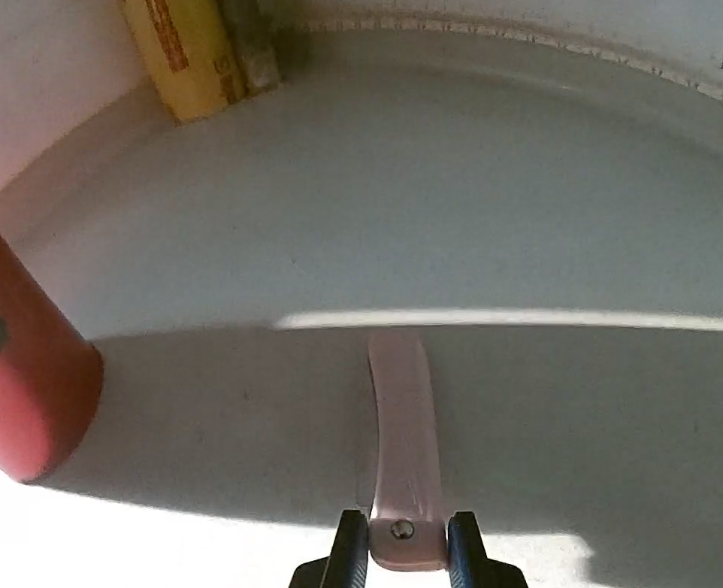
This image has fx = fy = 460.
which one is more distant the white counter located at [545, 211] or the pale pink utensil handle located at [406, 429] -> the white counter
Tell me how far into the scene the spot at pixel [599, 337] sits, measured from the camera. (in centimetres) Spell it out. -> nineteen centimetres
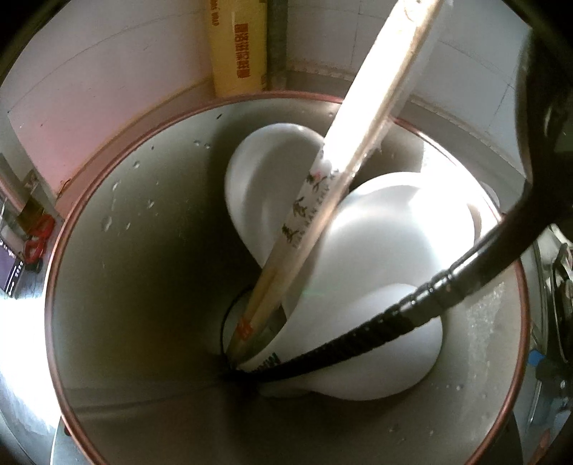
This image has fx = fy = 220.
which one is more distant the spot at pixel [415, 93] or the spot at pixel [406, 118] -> the spot at pixel [406, 118]
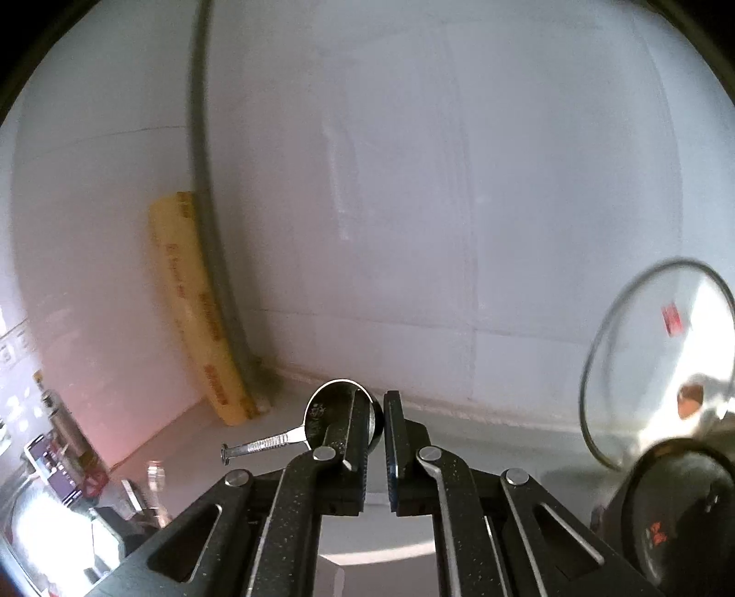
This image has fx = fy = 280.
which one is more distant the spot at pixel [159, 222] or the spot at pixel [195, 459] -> the spot at pixel [195, 459]
